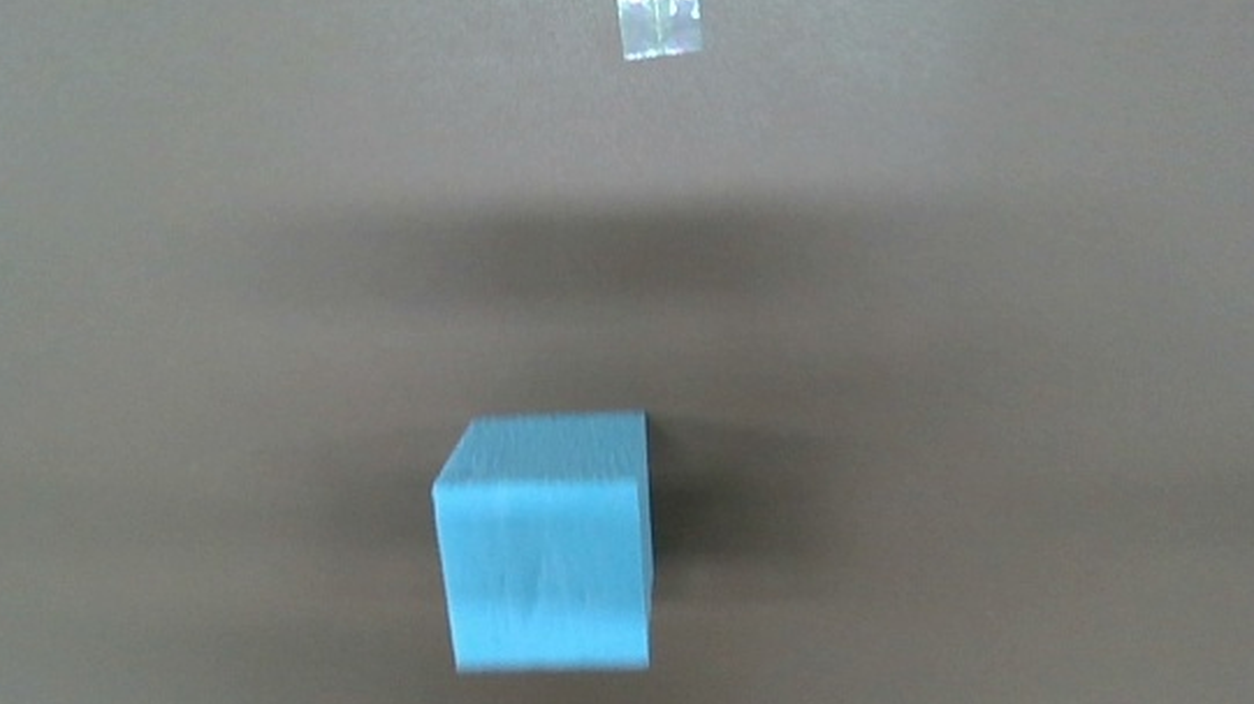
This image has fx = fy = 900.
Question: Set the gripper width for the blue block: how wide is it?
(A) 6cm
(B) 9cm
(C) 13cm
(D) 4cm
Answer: (A) 6cm

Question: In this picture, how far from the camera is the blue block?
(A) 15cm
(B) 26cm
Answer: (B) 26cm

